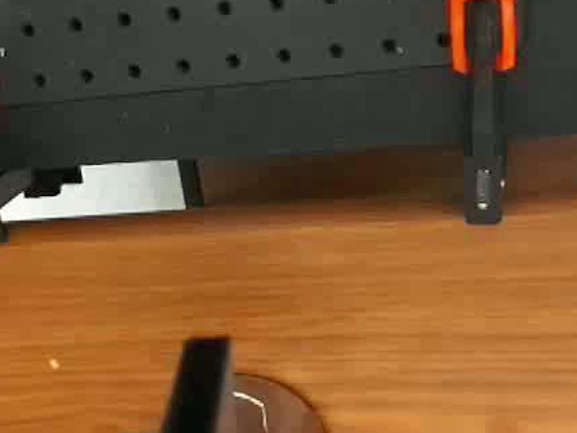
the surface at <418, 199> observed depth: 50.2 centimetres
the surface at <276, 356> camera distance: 53.3 centimetres
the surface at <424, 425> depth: 52.9 centimetres
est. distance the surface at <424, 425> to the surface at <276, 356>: 8.9 centimetres
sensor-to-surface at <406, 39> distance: 46.3 centimetres
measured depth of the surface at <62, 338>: 55.7 centimetres
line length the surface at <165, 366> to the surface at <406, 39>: 22.3 centimetres
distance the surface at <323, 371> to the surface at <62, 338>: 14.8 centimetres
